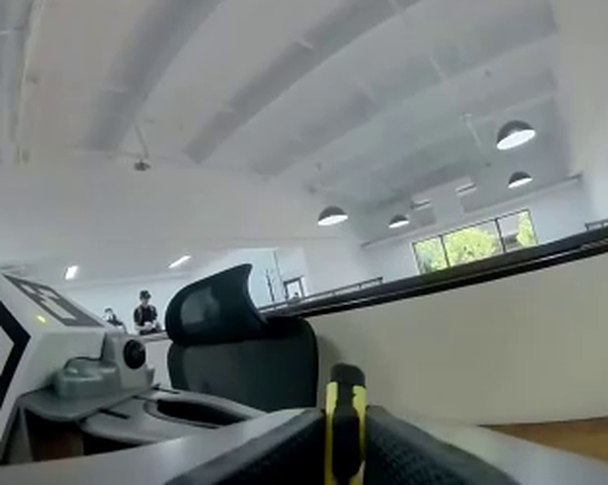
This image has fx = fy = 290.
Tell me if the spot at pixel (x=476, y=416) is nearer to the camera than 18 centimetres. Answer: nope
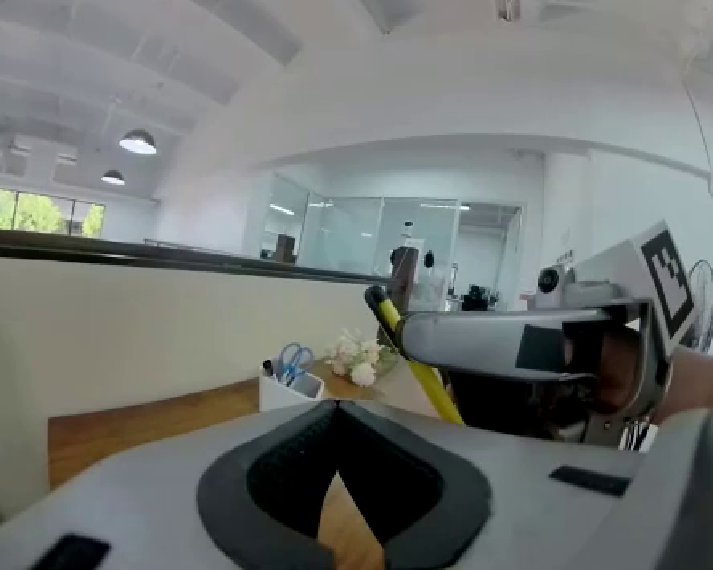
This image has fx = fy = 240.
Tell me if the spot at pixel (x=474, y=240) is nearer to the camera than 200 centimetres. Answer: nope
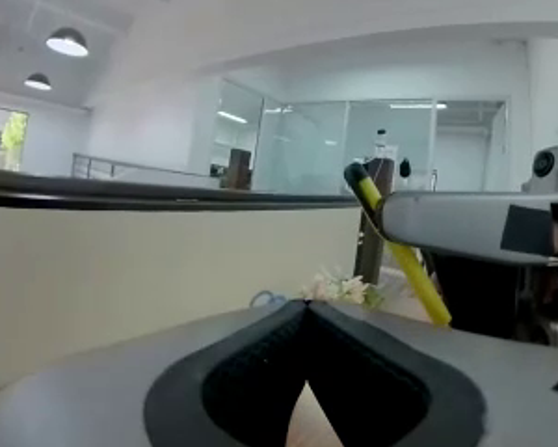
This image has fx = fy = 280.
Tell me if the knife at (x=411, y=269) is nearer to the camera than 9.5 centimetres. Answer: nope
